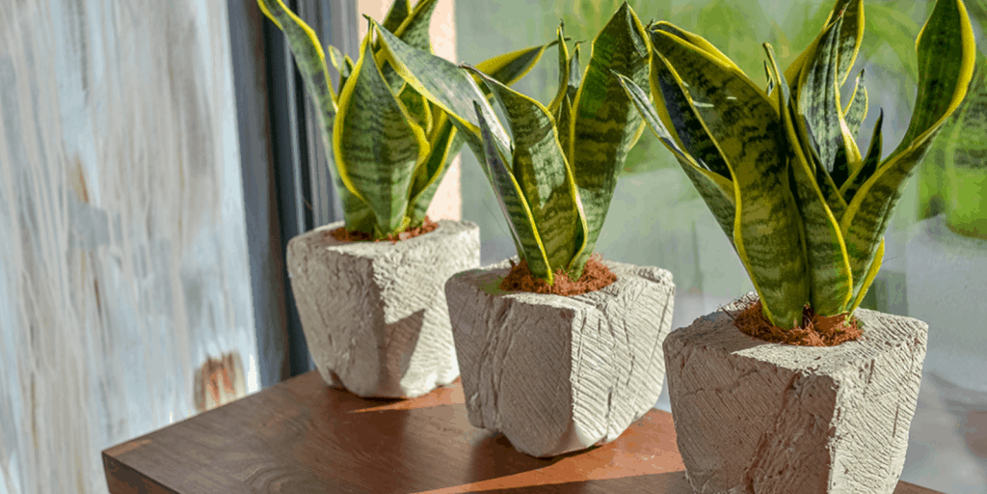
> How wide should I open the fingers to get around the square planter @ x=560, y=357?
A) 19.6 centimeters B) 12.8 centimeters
B
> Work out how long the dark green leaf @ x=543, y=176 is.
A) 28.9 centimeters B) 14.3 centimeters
B
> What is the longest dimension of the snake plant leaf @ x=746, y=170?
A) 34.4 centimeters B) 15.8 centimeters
B
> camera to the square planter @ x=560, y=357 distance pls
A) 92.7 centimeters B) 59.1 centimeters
B
